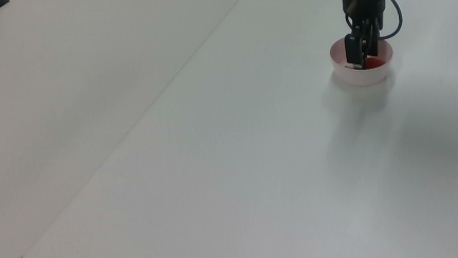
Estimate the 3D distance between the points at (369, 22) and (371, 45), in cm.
8.6
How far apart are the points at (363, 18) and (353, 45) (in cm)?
4.9
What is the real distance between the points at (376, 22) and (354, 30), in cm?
5.5
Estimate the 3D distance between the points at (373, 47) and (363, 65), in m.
0.074
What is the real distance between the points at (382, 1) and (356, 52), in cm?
9.5
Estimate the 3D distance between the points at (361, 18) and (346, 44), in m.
0.051
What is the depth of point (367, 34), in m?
1.119
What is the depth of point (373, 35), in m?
1.188
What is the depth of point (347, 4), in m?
1.089
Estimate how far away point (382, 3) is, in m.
1.089
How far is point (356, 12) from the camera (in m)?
1.084
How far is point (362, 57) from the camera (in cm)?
112.8
